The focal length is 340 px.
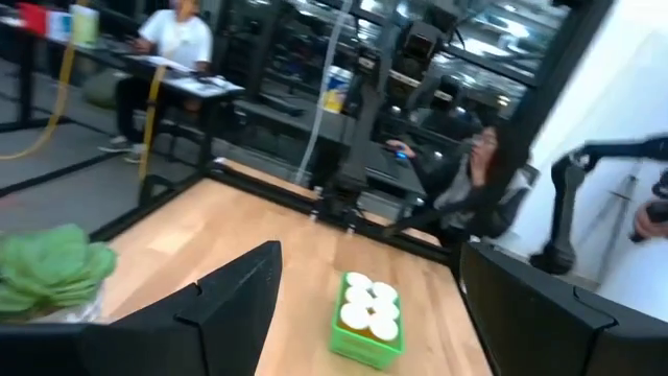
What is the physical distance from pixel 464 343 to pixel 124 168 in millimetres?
2721

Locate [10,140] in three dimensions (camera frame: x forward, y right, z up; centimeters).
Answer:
(236.3, -230.3, 35.8)

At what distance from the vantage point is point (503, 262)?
0.081 meters

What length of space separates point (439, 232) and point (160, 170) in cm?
240.7

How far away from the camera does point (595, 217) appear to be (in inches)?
124.61

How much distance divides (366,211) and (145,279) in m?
0.705

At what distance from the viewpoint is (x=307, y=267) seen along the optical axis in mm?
703

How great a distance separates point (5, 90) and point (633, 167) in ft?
18.291

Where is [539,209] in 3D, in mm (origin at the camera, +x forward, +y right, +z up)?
(2963, 1785, -161)

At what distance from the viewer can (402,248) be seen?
94.9cm

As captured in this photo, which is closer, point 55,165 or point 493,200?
point 493,200

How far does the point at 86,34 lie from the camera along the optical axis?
2.028m

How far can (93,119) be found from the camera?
3.146m

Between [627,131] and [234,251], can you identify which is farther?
[627,131]

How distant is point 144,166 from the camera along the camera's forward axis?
2530mm

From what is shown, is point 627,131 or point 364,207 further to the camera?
point 627,131

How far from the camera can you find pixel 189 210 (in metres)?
0.741
